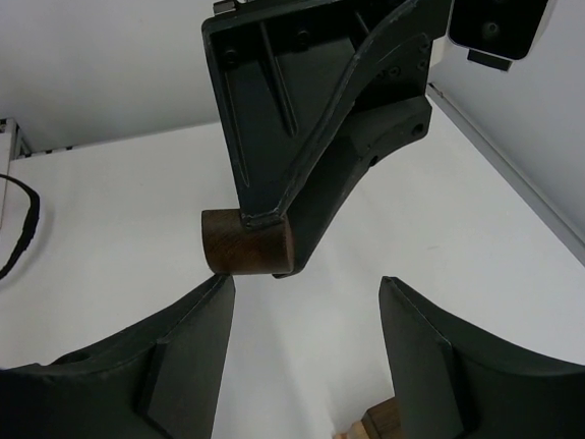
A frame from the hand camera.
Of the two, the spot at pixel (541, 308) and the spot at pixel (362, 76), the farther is the spot at pixel (541, 308).
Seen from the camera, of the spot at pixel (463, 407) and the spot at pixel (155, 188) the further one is the spot at pixel (155, 188).
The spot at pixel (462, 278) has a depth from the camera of 484 mm.
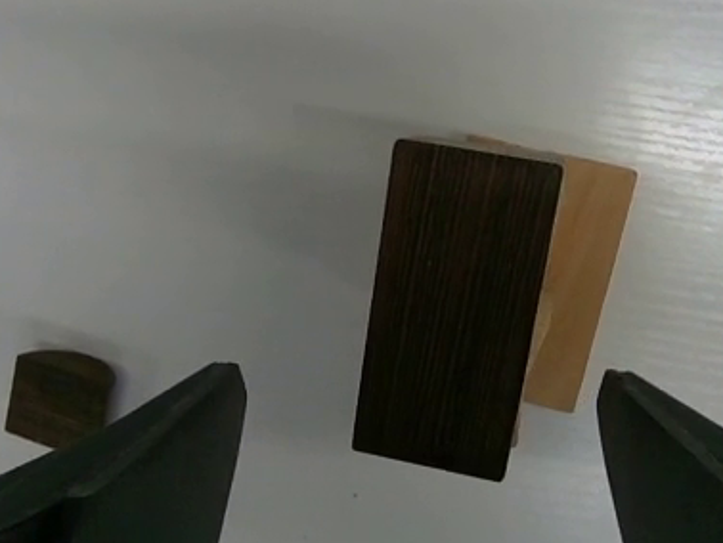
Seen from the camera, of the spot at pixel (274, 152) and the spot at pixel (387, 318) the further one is the spot at pixel (274, 152).
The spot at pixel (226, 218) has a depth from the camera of 252 mm.
